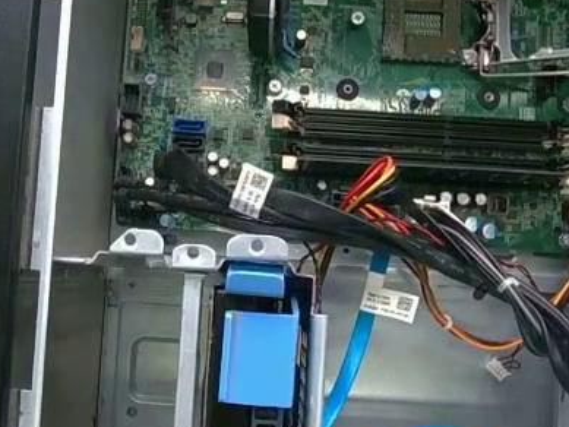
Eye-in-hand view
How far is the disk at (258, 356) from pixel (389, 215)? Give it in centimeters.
12.1 cm
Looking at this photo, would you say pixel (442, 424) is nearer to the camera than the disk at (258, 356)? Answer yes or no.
no
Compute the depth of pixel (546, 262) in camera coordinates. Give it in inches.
12.5 in
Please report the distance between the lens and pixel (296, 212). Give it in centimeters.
23.5 cm
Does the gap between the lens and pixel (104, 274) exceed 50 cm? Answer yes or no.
no
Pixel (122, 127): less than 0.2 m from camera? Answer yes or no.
no
